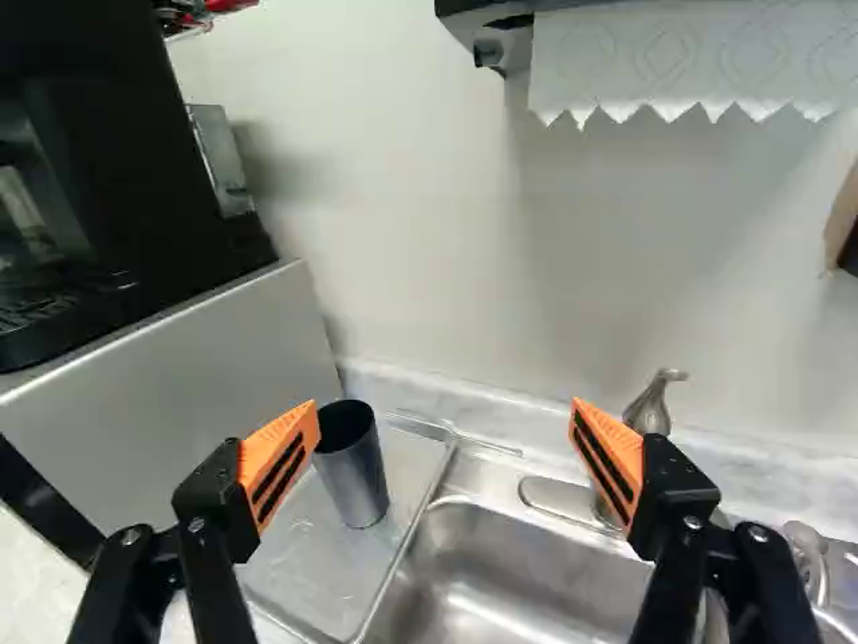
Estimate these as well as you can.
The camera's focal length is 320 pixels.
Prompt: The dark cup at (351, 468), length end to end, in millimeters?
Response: 183 millimeters

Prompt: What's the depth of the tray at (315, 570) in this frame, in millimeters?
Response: 407 millimeters

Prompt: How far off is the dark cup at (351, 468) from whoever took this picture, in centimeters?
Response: 37.9 centimeters

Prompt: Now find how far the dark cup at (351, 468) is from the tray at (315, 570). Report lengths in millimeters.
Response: 157 millimeters

